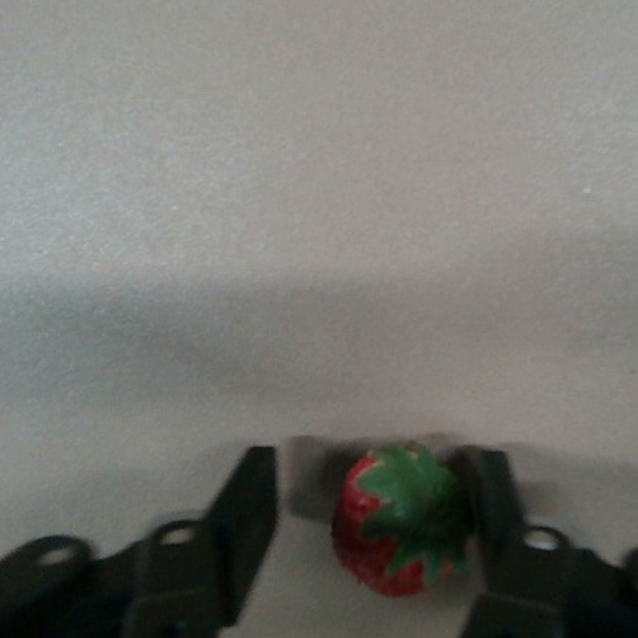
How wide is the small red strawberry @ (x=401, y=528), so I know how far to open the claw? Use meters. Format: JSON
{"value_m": 0.031}

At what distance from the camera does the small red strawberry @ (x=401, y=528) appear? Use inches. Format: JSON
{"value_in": 5.1}

